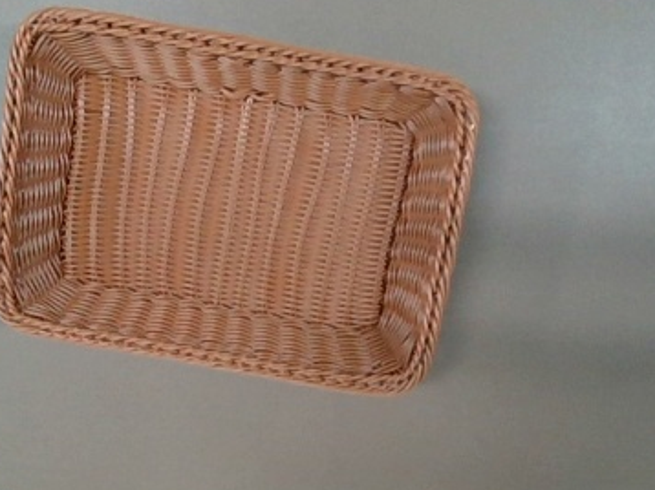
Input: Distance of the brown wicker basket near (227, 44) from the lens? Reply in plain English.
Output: I'd say 514 millimeters.
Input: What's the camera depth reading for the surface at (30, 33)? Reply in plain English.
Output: The surface at (30, 33) sits about 502 millimeters away.
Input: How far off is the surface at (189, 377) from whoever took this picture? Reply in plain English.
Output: 603 millimeters.
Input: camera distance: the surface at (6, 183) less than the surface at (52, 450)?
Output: Yes.
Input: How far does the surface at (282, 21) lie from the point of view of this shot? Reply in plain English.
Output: Estimated at 570 millimeters.
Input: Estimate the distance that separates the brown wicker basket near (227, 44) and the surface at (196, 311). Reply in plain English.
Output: The distance is about 215 millimeters.
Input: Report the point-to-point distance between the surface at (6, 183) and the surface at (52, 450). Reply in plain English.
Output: They're about 246 millimeters apart.
